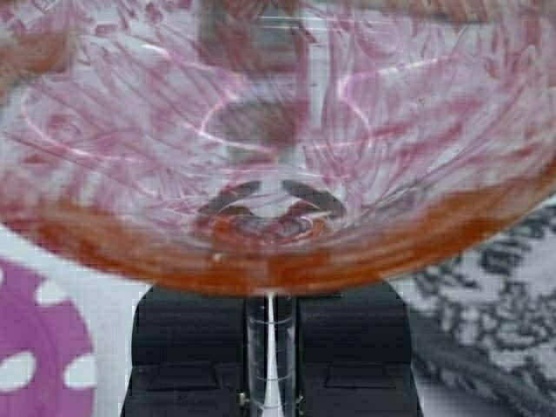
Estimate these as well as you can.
the spot at pixel (452, 327) depth from viewpoint ... 22 cm
the spot at pixel (76, 308) distance to camera ... 23 cm
the spot at pixel (529, 403) → the spot at pixel (445, 318) length ... 5 cm
camera-to-spot at pixel (445, 318) distance ... 23 cm
nearer of the spot at pixel (529, 403) and the spot at pixel (513, 253) ... the spot at pixel (529, 403)
